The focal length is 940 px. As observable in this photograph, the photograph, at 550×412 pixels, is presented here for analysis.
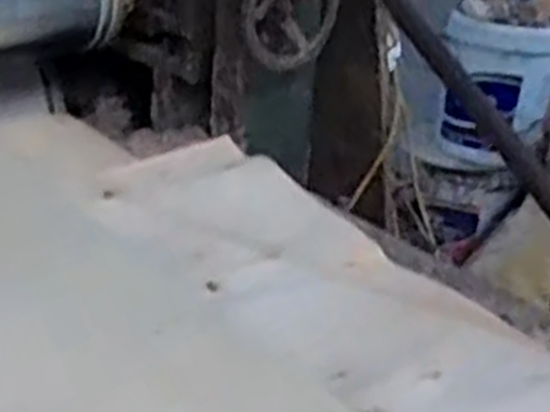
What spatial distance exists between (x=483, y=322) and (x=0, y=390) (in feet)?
1.65

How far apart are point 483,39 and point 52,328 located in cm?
187.6

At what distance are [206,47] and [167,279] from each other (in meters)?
0.51

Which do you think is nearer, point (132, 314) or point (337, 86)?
point (132, 314)

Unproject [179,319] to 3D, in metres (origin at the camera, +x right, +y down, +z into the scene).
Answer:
(-0.092, 0.110, 0.894)

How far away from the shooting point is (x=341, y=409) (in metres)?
0.75

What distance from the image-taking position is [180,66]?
61.89 inches

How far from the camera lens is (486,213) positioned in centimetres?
273.6

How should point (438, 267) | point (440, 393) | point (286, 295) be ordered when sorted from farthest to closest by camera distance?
point (438, 267), point (286, 295), point (440, 393)

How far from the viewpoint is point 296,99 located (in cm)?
147.9

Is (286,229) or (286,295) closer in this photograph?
(286,295)

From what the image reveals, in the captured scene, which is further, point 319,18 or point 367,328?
point 319,18

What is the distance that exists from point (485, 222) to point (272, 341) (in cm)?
198.1

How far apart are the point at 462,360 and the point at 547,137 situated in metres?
1.88

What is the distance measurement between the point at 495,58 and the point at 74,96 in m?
1.18

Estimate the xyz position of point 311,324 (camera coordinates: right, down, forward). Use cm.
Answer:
(3.7, 12.1, 96.2)

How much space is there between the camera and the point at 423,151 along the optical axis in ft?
9.24

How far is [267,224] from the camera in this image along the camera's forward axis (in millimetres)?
1161

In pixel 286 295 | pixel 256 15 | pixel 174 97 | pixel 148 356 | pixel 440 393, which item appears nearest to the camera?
pixel 148 356

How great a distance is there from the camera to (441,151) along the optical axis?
2.72 metres

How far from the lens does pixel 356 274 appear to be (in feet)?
3.52

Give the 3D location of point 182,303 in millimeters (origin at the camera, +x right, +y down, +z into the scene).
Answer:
(-94, 100, 947)

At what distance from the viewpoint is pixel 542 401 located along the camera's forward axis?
2.837 ft
